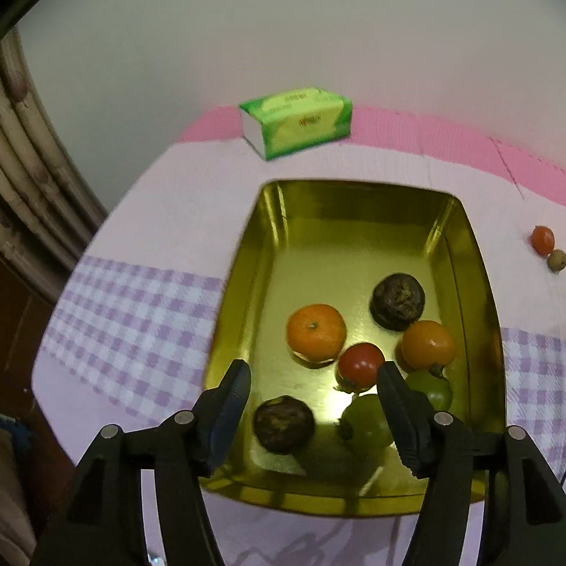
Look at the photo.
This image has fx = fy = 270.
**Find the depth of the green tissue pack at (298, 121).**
The camera is 28 centimetres from the green tissue pack at (298, 121).

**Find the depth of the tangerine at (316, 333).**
The camera is 16 centimetres from the tangerine at (316, 333).

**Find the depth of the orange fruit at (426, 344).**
The camera is 16 centimetres from the orange fruit at (426, 344).

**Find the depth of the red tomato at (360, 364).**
The camera is 16 centimetres from the red tomato at (360, 364).

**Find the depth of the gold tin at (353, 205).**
The camera is 23 centimetres from the gold tin at (353, 205).

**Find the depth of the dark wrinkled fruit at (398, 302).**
The camera is 18 centimetres from the dark wrinkled fruit at (398, 302).

